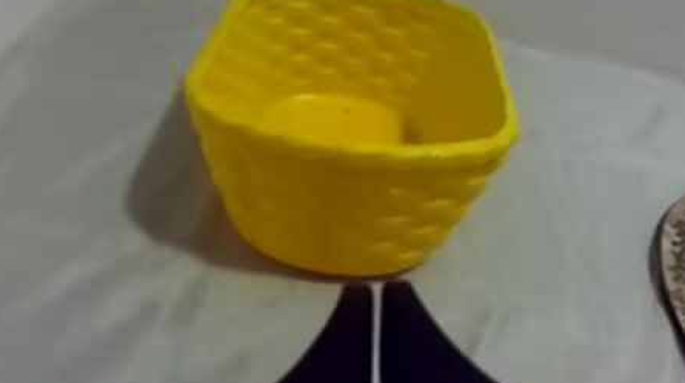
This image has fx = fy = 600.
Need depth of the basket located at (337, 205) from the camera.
12.4in, roughly.
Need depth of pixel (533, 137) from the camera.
20.9in, roughly.
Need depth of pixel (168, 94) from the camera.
20.0in, roughly.
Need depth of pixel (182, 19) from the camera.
24.5in, roughly.
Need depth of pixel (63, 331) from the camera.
12.3in, roughly.
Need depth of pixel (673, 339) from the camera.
14.2in, roughly.
